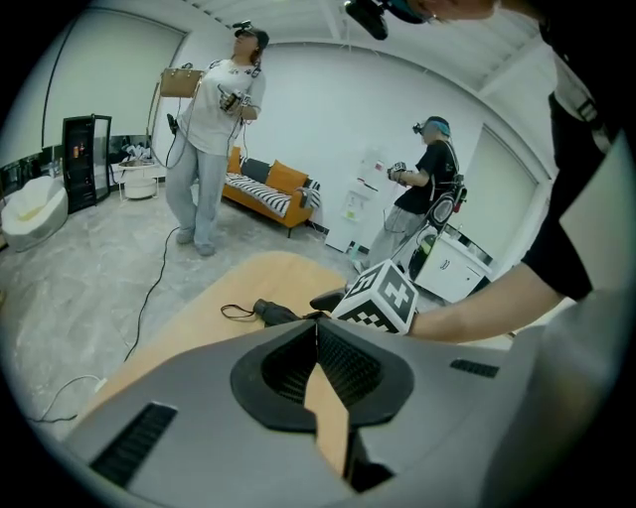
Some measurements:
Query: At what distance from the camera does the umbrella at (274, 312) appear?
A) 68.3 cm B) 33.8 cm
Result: B) 33.8 cm
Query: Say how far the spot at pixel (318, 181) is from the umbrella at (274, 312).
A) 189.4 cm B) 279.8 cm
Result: A) 189.4 cm
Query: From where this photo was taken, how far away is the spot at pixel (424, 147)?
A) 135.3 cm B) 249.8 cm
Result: A) 135.3 cm
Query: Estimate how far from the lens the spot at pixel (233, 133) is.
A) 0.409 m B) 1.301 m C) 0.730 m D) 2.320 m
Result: C) 0.730 m
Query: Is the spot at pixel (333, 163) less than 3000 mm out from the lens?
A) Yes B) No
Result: A) Yes
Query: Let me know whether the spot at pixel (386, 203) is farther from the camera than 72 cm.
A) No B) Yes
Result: B) Yes
